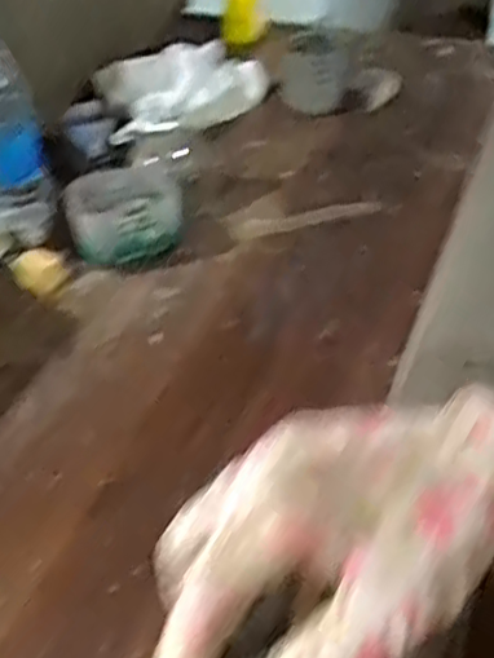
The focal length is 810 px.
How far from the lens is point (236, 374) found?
667mm

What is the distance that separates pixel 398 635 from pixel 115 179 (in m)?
0.686

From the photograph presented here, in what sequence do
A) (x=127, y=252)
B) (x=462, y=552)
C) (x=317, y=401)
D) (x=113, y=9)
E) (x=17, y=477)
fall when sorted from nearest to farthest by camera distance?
(x=462, y=552)
(x=17, y=477)
(x=317, y=401)
(x=127, y=252)
(x=113, y=9)

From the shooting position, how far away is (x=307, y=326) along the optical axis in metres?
0.755

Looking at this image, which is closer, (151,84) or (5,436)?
(5,436)

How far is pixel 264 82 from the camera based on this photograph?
1069 millimetres

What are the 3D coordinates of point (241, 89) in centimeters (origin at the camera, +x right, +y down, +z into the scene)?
(-0.8, -29.3, 103.5)

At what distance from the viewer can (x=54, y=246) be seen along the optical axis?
2.777ft

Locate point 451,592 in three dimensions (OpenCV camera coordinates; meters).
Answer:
(0.063, 0.081, 0.242)

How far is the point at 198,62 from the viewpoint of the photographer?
3.406 feet

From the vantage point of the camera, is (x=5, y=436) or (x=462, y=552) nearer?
(x=462, y=552)

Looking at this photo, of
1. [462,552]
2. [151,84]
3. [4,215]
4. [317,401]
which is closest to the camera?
[462,552]

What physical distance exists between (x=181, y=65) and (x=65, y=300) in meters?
0.395

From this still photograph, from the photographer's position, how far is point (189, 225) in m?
0.875

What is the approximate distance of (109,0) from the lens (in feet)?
4.173

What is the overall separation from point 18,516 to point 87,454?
71 millimetres

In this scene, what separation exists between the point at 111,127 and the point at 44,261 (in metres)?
0.218

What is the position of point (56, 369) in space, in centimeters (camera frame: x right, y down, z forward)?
(-16.6, 3.5, 70.3)

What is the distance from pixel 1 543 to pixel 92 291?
0.275 meters

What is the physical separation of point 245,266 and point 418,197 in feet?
0.710

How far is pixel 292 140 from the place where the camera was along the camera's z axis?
1.034 meters

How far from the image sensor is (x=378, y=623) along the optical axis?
239 mm

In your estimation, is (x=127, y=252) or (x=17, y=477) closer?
(x=17, y=477)
